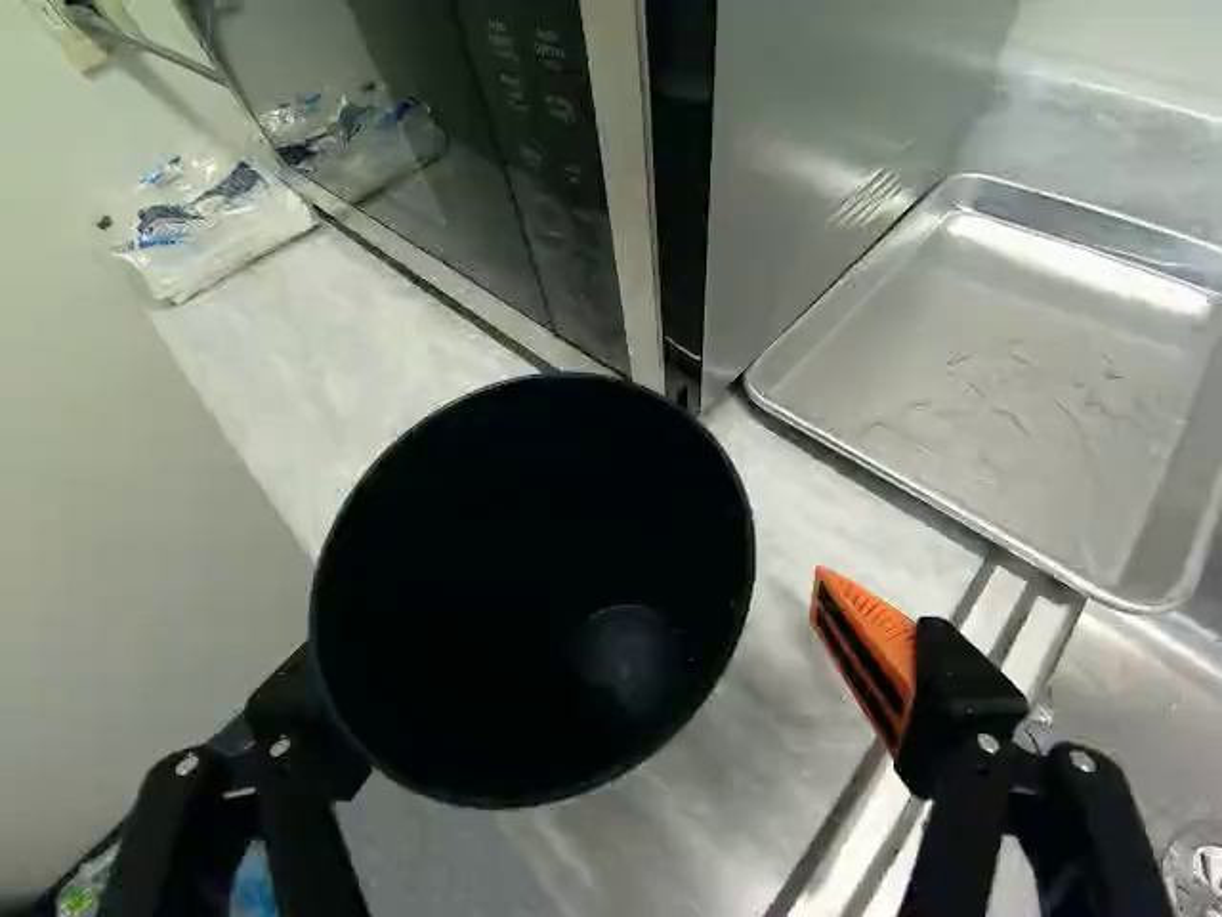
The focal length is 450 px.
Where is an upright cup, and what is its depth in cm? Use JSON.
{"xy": [535, 593], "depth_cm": 16.9}
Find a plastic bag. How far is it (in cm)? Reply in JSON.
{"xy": [209, 222], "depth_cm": 40.3}
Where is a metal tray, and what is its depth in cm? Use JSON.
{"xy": [1053, 363], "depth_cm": 28.3}
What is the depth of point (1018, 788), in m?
0.096
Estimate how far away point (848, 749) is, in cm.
19.1
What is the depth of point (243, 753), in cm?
9.7
